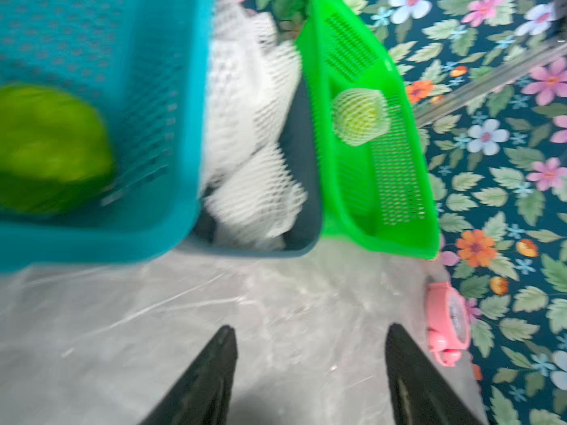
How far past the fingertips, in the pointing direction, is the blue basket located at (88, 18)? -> ~20.9cm
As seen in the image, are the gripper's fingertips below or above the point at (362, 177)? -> below
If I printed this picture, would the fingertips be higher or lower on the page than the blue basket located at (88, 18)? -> lower
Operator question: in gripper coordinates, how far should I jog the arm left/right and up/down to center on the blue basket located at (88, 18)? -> 19.7cm to the left, then 10.4cm up
